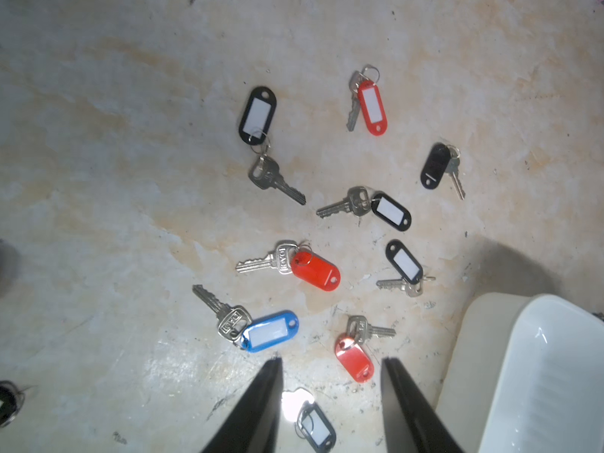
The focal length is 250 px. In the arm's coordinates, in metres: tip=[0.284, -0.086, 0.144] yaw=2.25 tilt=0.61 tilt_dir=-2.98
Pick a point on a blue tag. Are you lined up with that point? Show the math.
Blue tag: pixel (273, 329)
Going straight down, the gripper lands at: (290, 297)
Offset right in the picture ≈ -0.012 m
Offset up in the picture ≈ -0.023 m
Picture right, in the arm's axes = (cos(yaw), sin(yaw)) = (cos(2.25), sin(2.25)) = (-0.628, 0.778)
Picture up, in the arm's axes = (-sin(yaw), cos(yaw)) = (-0.778, -0.628)
Move = offset right × picture right + offset up × picture up = -0.012 × (-0.628, 0.778) + (-0.023) × (-0.778, -0.628) = (0.025, 0.005) m
New position = tip + move = (0.284, -0.086) + (0.025, 0.005) = (0.309, -0.081) m
Length of the move = √(0.025² + 0.005²) = 0.025 m
Lined up (within 0.02 m)? 0.025 ≥ 0.02, so no
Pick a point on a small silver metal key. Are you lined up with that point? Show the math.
Small silver metal key: pixel (268, 178)
Going straight down, the gripper lands at: (290, 297)
Offset right in the picture ≈ -0.019 m
Offset up in the picture ≈ 0.095 m
Picture right, in the arm's axes = (cos(yaw), sin(yaw)) = (cos(2.25), sin(2.25)) = (-0.628, 0.778)
Picture up, in the arm's axes = (-sin(yaw), cos(yaw)) = (-0.778, -0.628)
Move = offset right × picture right + offset up × picture up = -0.019 × (-0.628, 0.778) + 0.095 × (-0.778, -0.628) = (-0.062, -0.074) m
New position = tip + move = (0.284, -0.086) + (-0.062, -0.074) = (0.222, -0.160) m
Length of the move = √((-0.062)² + (-0.074)²) = 0.097 m
Lined up (within 0.02 m)? 0.097 ≥ 0.02, so no
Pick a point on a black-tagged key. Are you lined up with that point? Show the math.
Black-tagged key: pixel (399, 255)
Going straight down, the gripper lands at: (290, 297)
Offset right in the picture ≈ 0.107 m
Offset up in the picture ≈ 0.032 m
Picture right, in the arm's axes = (cos(yaw), sin(yaw)) = (cos(2.25), sin(2.25)) = (-0.628, 0.778)
Picture up, in the arm's axes = (-sin(yaw), cos(yaw)) = (-0.778, -0.628)
Move = offset right × picture right + offset up × picture up = 0.107 × (-0.628, 0.778) + 0.032 × (-0.778, -0.628) = (-0.092, 0.063) m
New position = tip + move = (0.284, -0.086) + (-0.092, 0.063) = (0.192, -0.023) m
Length of the move = √((-0.092)² + 0.063²) = 0.112 m
Lined up (within 0.02 m)? 0.112 ≥ 0.02, so no
